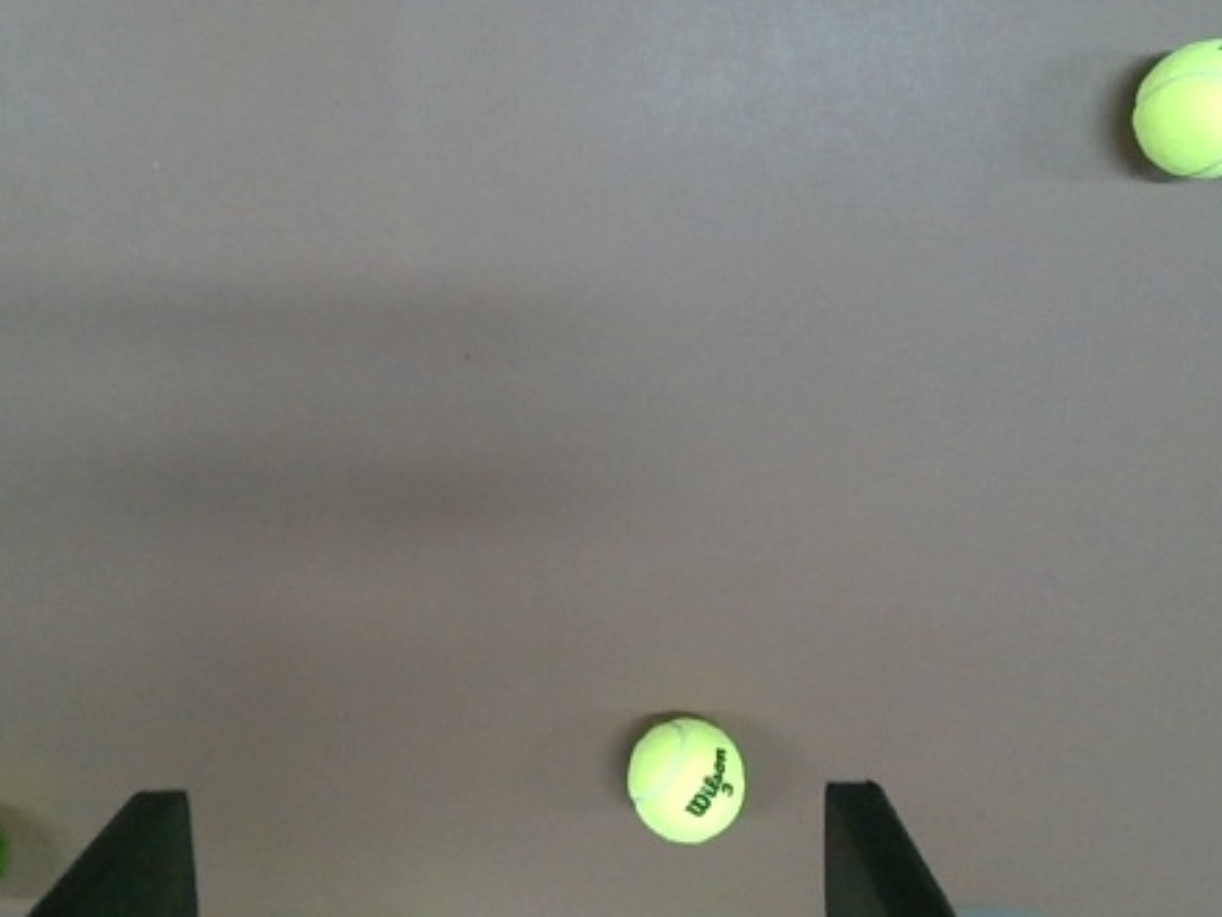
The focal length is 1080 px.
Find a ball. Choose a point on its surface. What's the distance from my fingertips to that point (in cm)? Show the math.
Where the fingertips would meet: pixel (511, 801), depth ~ 16.4 cm
Ball: pixel (1215, 101), depth ~ 50.9 cm
Forward = object depth - fingertip depth = 50.9 - 16.4 = 34.5 cm
Right of the fingertips ~ 31.3 cm
Down from the fingertips ~ -20.7 cm
Distance = sqrt(forward**2 + right**2 + down**2) = sqrt(34.5**2 + 31.3**2 + (-20.7)**2) = 51.0 cm
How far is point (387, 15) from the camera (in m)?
0.564
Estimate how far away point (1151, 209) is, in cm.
57.6
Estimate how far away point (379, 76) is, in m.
0.572
